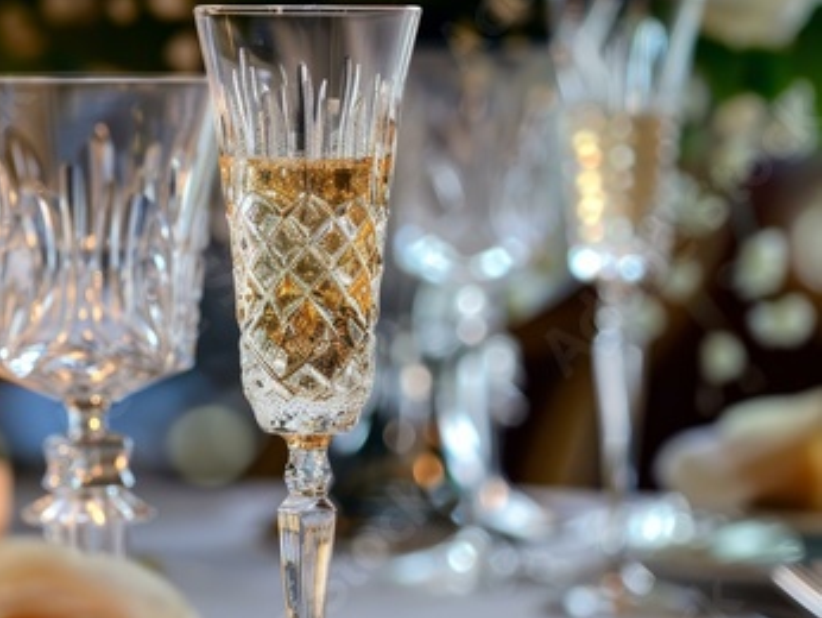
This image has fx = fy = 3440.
Prompt: Let me know the depth of the fluted glass rim at (79, 79). Report lengths in feet.
Response: Approximately 3.3 ft.

Prompt: Compute the norm of the vector from the glass stem at (616, 410) to the spot at pixel (13, 196). Report lengths in feet.
Response: Approximately 1.1 ft.

Prompt: What's the distance to the glass stem at (616, 410) from the camera position in feet?
Response: Approximately 4.2 ft.

Prompt: I'm trying to figure out if the blurred wine glass in background at (473, 250) or the spot at pixel (13, 196) is closer to the camera. Which?
Response: The spot at pixel (13, 196).

Prompt: Which of the spot at pixel (291, 417) and the spot at pixel (728, 578) is the camera farther from?
Response: The spot at pixel (728, 578).

Prompt: What's the distance to the blurred crystal glassware at (618, 222) from the camera position in feet?
Response: Approximately 4.1 ft.

Prompt: How far off is the spot at pixel (611, 110) from whoever took this picture in feet?
Response: Approximately 4.1 ft.

